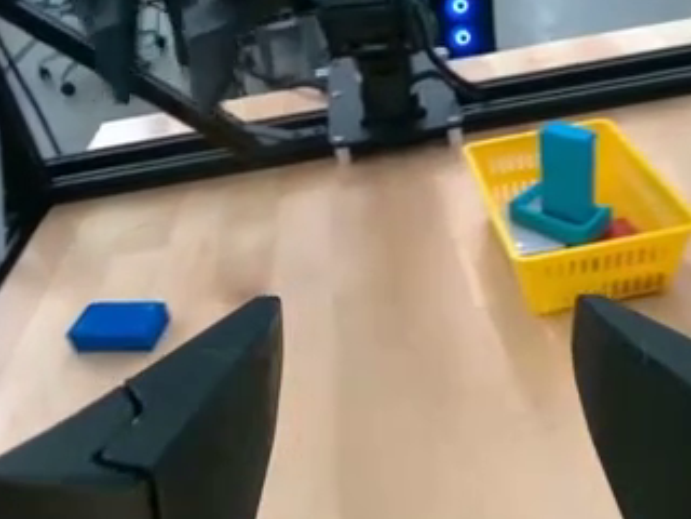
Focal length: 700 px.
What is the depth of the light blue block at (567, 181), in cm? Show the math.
Actual size ≈ 6.4 cm
Edge pixels: (567, 124), (567, 219)
Size in pixels = 219 - 124 = 95 px
Distance = focal length · actual size / size in pixels = 700 · 6.4 / 95 = 47.2 cm
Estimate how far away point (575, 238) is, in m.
0.46
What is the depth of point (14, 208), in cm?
66.4
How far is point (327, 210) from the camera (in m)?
0.59
